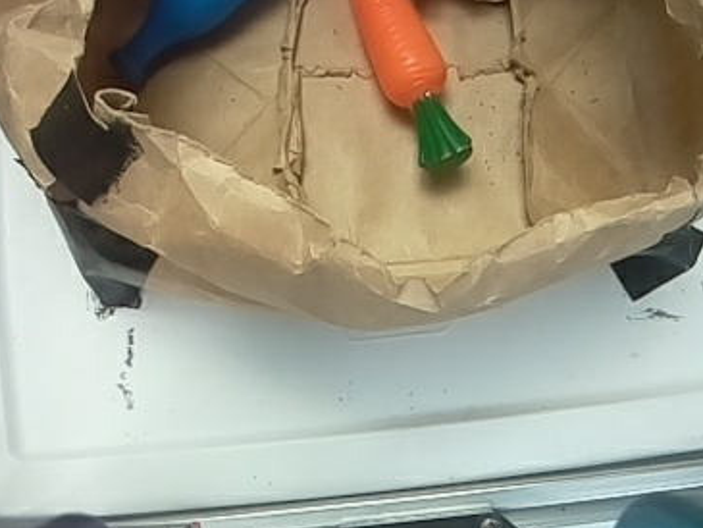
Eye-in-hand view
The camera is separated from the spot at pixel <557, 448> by 27.3 cm.
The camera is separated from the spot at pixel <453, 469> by 27.3 cm.
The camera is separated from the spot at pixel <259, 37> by 30.7 cm.
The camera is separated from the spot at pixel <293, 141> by 29.1 cm.
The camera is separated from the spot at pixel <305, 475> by 27.4 cm.
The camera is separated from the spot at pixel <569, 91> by 30.0 cm.
